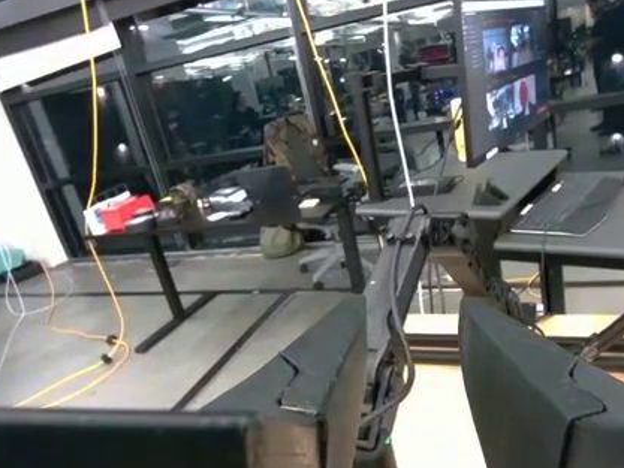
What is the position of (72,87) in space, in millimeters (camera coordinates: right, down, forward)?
(-1983, -1227, 4267)

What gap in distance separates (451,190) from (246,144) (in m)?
2.806

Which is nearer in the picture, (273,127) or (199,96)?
(273,127)

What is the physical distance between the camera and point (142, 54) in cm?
401.6

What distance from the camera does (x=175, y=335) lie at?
10.321 ft

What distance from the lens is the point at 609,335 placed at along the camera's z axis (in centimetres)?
73.3

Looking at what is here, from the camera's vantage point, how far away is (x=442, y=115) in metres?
3.339

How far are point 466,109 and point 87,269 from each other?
180.58 inches

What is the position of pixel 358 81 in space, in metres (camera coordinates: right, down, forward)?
(0.132, -0.424, 1.339)

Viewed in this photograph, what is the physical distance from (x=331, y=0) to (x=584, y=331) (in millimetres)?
3132

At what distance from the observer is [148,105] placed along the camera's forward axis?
414.2cm

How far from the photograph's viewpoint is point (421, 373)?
88.3cm

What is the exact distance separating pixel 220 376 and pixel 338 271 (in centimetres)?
119.6

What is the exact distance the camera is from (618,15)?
281.2 centimetres

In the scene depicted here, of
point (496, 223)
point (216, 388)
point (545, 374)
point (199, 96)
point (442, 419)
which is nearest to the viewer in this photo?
point (545, 374)

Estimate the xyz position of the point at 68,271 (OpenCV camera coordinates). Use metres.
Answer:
(-2.341, 0.363, 4.964)

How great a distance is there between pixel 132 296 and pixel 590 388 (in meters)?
4.154

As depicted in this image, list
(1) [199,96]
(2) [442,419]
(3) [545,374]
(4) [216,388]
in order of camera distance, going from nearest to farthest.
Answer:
(3) [545,374], (2) [442,419], (4) [216,388], (1) [199,96]

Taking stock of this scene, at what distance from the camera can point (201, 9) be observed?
3715mm

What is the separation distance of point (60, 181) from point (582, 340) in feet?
15.845

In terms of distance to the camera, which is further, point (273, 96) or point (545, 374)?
point (273, 96)

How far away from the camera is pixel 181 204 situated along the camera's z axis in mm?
2897

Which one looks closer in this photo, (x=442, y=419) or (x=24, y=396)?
(x=442, y=419)
